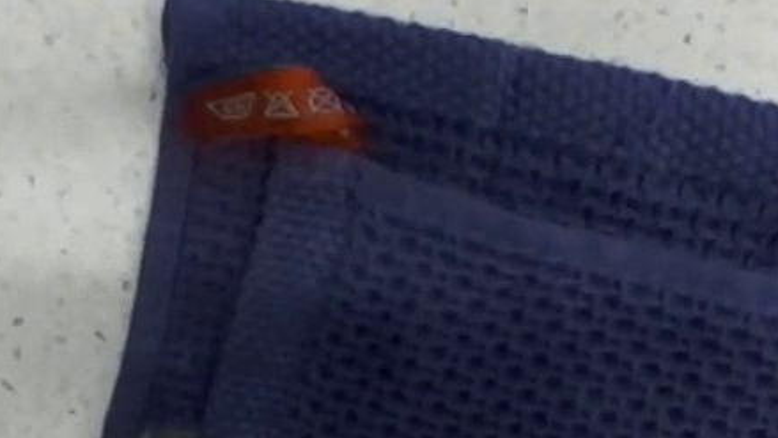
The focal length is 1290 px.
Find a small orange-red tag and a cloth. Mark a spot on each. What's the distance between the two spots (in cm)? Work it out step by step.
Small orange-red tag: at (280, 103), depth ~ 23.7 cm
Cloth: at (557, 343), depth ~ 25.7 cm
Difference in the image plane ~ 7.0 cm
Depth difference = 25.7 - 23.7 = 2.0 cm
Straight-line distance = sqrt(difference in the image plane**2 + depth difference**2) = sqrt(7.0**2 + 2.0**2) = 7.3 cm
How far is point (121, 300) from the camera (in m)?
0.27
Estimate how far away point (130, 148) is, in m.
0.26
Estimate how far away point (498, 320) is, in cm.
25.7
